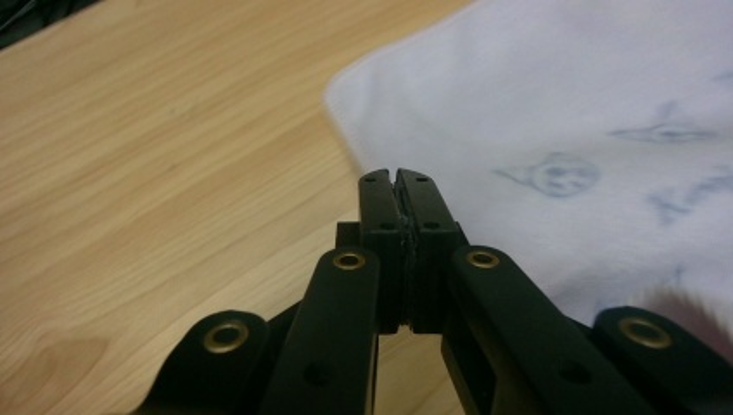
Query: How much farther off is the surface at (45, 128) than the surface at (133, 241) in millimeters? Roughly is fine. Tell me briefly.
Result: 28mm farther.
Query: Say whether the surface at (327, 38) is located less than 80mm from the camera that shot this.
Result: No
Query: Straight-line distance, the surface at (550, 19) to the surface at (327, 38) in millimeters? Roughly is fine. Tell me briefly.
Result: Roughly 105mm.
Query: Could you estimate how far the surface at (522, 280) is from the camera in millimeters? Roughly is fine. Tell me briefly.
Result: 70mm.
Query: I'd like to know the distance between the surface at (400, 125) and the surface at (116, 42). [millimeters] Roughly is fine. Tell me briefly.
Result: 160mm or so.
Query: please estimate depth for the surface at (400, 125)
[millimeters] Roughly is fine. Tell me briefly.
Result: Somewhere near 159mm.
